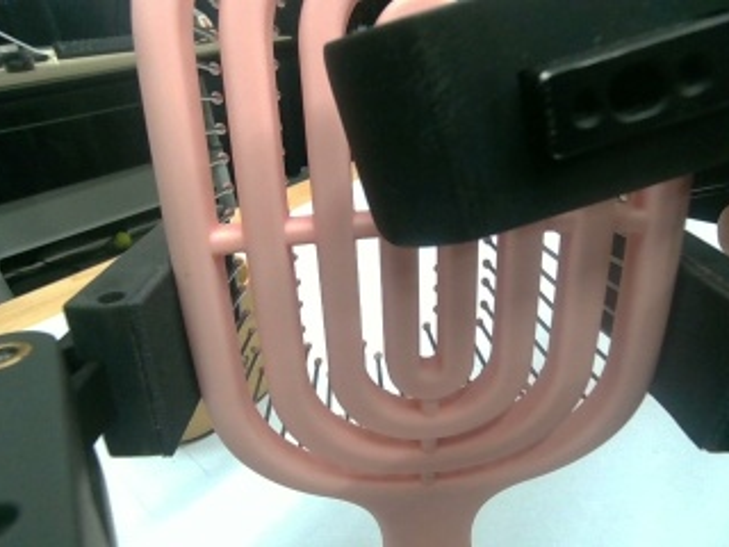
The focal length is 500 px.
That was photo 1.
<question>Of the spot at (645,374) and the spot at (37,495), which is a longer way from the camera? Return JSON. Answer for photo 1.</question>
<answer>{"estimate": "spot at (645,374)"}</answer>
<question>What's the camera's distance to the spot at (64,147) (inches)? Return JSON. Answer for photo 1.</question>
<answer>{"estimate_in": 61.0}</answer>
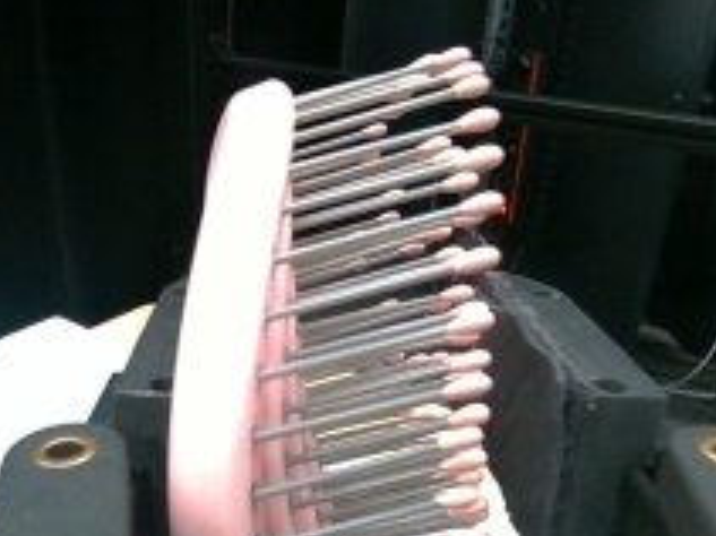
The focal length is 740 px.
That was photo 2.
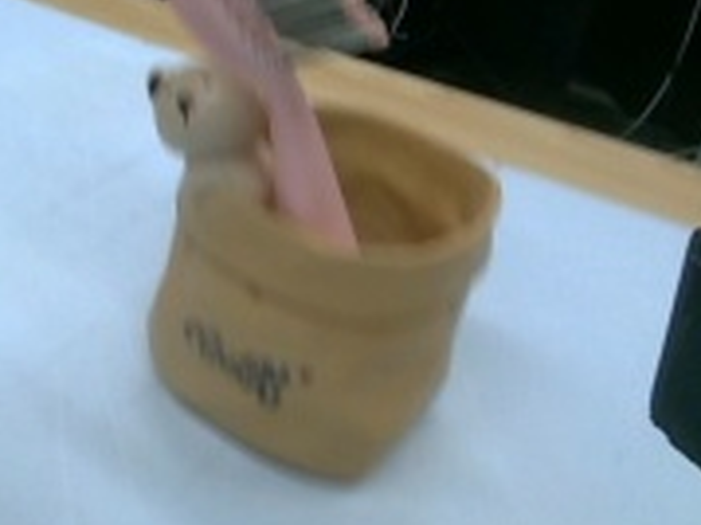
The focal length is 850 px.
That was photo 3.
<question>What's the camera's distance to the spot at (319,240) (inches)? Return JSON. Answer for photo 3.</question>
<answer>{"estimate_in": 7.5}</answer>
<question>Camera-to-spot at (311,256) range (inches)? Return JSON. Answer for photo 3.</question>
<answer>{"estimate_in": 7.5}</answer>
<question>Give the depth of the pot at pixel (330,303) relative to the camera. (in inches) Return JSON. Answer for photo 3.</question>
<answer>{"estimate_in": 7.7}</answer>
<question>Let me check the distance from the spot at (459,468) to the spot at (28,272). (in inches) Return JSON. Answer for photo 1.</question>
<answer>{"estimate_in": 88.3}</answer>
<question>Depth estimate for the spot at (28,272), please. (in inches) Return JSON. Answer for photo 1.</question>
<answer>{"estimate_in": 76.2}</answer>
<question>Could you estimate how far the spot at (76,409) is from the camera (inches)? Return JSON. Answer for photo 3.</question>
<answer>{"estimate_in": 9.3}</answer>
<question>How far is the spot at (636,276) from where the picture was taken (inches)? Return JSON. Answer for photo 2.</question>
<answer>{"estimate_in": 60.9}</answer>
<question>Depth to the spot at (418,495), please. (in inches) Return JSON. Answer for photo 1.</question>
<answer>{"estimate_in": 3.6}</answer>
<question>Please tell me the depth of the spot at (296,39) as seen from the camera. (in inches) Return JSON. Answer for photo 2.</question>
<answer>{"estimate_in": 53.1}</answer>
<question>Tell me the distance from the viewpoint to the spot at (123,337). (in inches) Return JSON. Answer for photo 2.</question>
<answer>{"estimate_in": 19.5}</answer>
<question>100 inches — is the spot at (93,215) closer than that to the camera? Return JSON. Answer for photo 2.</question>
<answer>{"estimate": true}</answer>
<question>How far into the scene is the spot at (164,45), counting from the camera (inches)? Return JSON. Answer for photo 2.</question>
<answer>{"estimate_in": 53.2}</answer>
